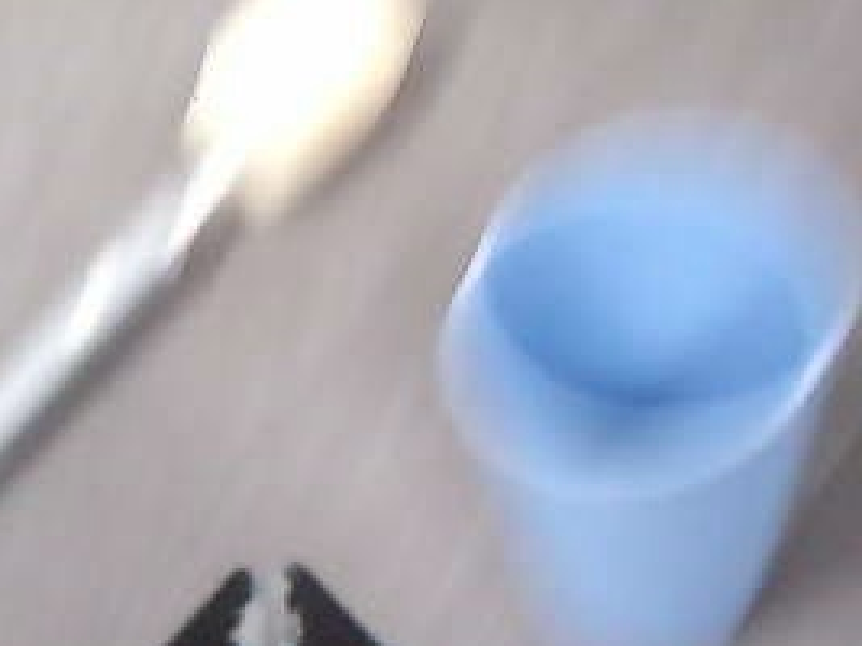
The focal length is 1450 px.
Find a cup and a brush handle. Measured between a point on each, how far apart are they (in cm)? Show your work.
Cup: at (656, 298), depth ≈ 36.7 cm
Brush handle: at (140, 263), depth ≈ 50.3 cm
Offset across the image ≈ 14.3 cm
Depth offset = 50.3 − 36.7 = 13.6 cm
Distance = √(offset across the image² + depth offset²) = √(14.3² + 13.6²) = 19.7 cm
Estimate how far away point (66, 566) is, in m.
0.44
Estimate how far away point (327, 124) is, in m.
0.51
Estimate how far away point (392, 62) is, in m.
0.54
